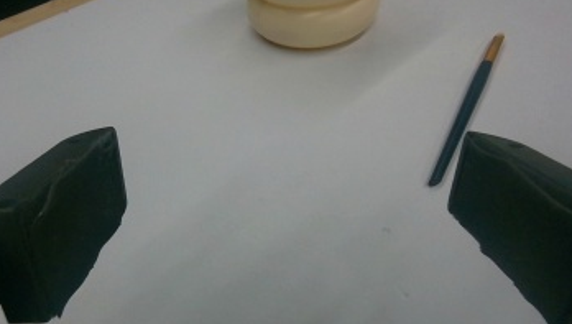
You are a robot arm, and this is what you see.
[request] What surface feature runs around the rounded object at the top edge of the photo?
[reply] A horizontal groove runs around the rounded object.
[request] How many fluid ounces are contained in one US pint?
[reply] One US pint contains 16 US fluid ounces.
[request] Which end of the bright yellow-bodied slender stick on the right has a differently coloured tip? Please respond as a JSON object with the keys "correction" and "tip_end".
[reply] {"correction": "The body of the slender stick is dark blue-green, not bright yellow.", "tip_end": "upper end"}
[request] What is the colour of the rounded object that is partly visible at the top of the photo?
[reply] Cream or pale yellow
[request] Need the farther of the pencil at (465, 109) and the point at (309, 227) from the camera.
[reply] pencil at (465, 109)
